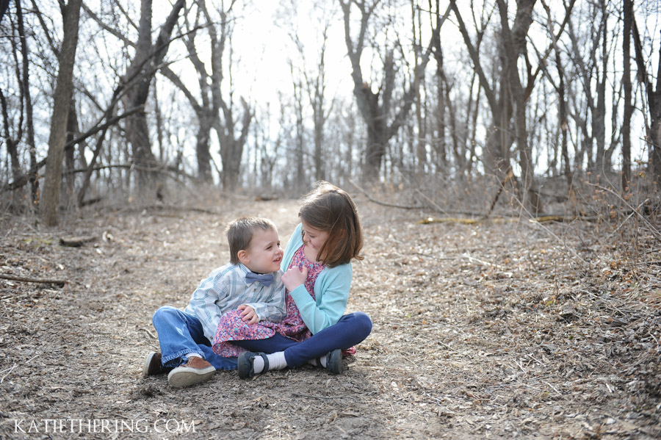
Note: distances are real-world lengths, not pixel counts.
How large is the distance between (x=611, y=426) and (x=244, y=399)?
156 cm

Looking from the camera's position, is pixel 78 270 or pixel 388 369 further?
pixel 78 270

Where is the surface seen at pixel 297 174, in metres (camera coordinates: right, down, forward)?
(-1.94, -2.64, 27.75)

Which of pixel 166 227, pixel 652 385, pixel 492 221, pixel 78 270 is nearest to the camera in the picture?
pixel 652 385

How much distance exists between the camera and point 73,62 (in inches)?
246

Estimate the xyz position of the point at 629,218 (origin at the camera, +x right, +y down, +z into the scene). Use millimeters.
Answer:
(2151, -11, 3449)

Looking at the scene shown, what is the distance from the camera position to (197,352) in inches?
100

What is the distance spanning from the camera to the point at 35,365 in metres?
2.62

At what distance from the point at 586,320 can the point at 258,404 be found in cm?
195

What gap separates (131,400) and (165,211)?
833cm

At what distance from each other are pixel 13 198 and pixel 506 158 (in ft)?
22.7

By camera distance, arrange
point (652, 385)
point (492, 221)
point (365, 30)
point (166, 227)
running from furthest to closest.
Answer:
point (365, 30), point (166, 227), point (492, 221), point (652, 385)

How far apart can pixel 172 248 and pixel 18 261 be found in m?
2.44

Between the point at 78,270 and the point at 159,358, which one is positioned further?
the point at 78,270

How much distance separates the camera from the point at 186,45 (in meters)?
9.13

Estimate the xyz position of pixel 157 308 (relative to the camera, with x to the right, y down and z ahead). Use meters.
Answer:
(-1.46, 0.75, 4.05)

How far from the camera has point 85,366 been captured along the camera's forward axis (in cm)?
269

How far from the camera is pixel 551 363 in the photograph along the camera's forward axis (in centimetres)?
251

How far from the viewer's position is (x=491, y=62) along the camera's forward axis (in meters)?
12.5

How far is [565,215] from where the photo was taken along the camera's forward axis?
4613 mm

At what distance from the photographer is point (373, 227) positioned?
8.31 meters

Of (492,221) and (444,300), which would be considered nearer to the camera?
(444,300)

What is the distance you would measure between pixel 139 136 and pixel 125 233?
164 inches
